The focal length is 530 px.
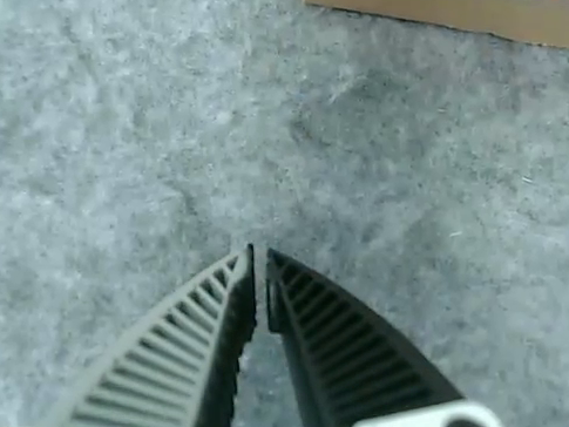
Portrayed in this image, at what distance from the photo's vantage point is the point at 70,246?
0.517ft

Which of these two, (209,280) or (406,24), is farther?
(406,24)

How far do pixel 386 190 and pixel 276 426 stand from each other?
7.9 cm

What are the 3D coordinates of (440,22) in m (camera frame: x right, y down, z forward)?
(0.054, -0.066, 0.181)

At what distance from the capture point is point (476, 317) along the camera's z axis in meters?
0.166

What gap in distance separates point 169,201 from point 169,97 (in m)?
0.035

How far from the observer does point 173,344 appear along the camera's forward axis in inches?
3.92

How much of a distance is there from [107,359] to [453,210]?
120mm

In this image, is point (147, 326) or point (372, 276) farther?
point (372, 276)

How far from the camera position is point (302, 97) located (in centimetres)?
17.8

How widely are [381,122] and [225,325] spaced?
0.101 meters

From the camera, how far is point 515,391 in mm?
162

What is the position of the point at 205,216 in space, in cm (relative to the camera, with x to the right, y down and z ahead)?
(-2.4, 0.1, 16.4)

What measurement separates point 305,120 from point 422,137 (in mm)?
41

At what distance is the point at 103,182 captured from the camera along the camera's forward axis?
16.4 centimetres

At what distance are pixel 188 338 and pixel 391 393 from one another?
3.8 cm

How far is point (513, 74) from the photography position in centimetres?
18.8

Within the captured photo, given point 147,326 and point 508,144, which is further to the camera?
point 508,144

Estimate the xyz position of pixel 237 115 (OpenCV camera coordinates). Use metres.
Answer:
(-0.015, -0.032, 0.174)

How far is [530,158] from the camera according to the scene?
0.594 ft

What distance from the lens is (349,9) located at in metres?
0.183
